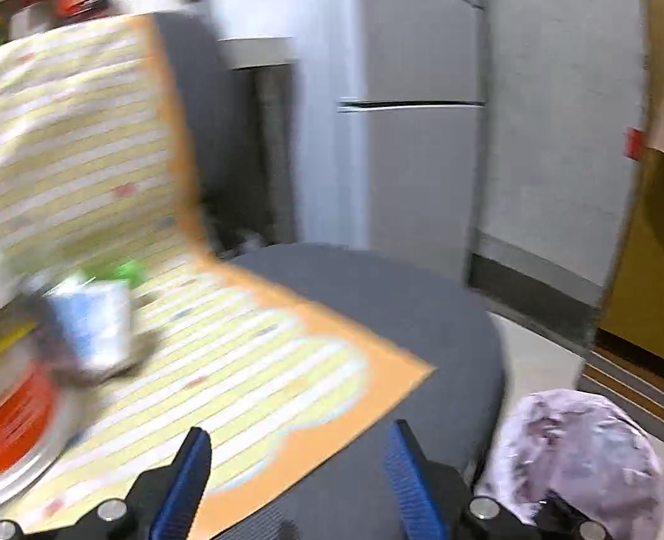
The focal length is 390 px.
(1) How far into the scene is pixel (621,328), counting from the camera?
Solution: About 33.6 inches
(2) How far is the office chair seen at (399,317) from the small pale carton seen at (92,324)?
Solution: About 10.2 inches
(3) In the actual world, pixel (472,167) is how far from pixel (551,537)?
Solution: About 39.8 inches
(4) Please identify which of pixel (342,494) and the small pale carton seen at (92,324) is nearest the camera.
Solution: Pixel (342,494)
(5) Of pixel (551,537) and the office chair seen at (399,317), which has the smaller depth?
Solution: Pixel (551,537)
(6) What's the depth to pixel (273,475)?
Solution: About 7.7 inches
